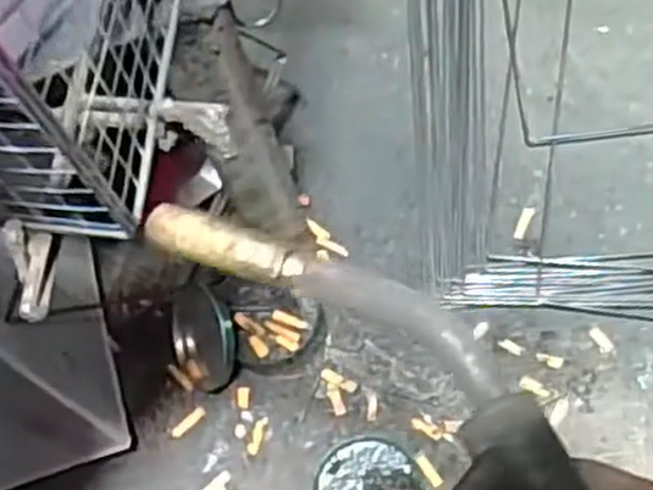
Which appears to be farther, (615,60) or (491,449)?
(615,60)

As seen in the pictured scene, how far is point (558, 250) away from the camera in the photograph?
81.9 cm

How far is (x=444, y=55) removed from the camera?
90.9 cm

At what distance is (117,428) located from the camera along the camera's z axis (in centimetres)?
76.3

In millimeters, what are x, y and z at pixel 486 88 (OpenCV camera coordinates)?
(162, -158, 886)

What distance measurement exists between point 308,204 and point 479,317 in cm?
19.8

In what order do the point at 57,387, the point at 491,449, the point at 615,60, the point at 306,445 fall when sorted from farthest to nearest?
the point at 615,60 → the point at 306,445 → the point at 57,387 → the point at 491,449

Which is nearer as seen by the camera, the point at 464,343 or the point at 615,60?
the point at 464,343

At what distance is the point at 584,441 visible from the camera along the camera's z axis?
750mm

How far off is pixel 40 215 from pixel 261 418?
0.502 meters

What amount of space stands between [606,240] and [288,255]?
59.0cm

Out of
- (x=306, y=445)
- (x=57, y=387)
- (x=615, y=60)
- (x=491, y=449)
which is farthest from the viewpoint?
(x=615, y=60)

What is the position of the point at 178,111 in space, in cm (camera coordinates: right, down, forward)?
(-5.1, -4.7, 32.7)

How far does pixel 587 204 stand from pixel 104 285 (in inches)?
18.26

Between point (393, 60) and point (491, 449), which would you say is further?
point (393, 60)

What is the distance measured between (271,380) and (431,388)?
145 millimetres

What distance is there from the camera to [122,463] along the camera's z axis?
2.641 feet

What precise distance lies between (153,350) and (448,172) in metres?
0.326

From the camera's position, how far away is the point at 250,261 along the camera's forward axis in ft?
0.980

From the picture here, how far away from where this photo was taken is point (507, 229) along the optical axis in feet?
2.720

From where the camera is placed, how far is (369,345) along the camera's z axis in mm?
802

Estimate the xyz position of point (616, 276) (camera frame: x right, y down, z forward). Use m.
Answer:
(0.270, 0.028, 0.786)

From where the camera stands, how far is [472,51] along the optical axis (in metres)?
0.906
